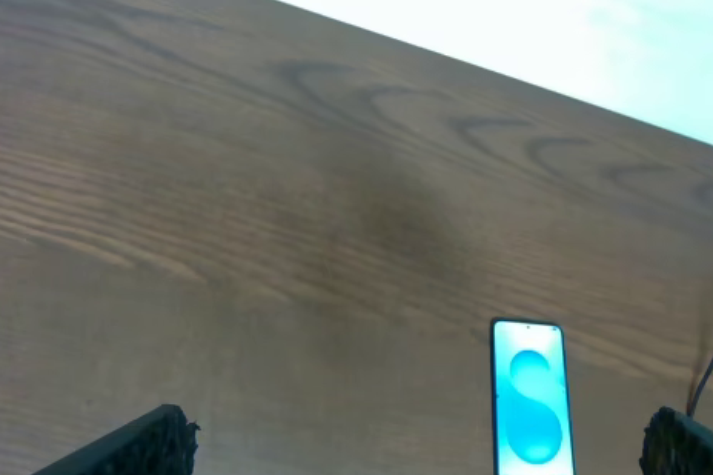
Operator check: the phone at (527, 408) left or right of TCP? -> right
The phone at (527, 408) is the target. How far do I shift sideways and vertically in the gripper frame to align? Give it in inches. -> 3.8 inches to the right / 10.0 inches down
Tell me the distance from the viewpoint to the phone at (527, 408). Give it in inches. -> approximately 18.1 inches
